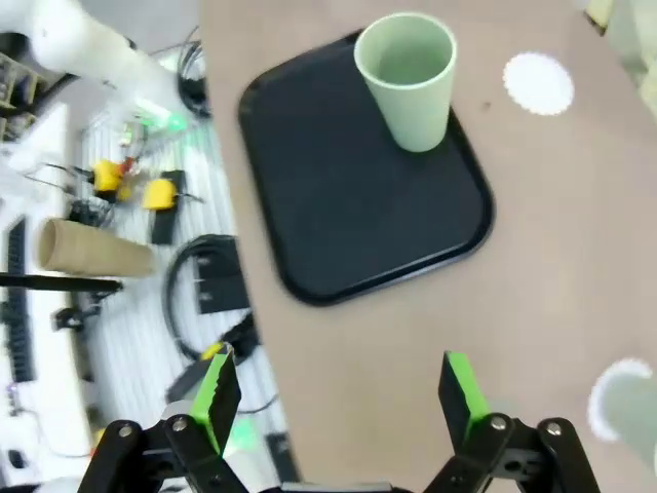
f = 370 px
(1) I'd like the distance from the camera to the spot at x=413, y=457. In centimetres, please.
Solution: 38.3 cm
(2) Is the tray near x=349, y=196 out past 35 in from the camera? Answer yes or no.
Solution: no
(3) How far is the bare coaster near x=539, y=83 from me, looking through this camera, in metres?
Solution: 0.389 m
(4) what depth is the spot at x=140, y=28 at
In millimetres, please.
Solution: 1835 mm
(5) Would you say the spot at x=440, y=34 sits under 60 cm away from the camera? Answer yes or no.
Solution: yes
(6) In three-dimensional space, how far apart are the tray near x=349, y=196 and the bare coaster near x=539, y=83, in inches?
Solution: 11.5 in
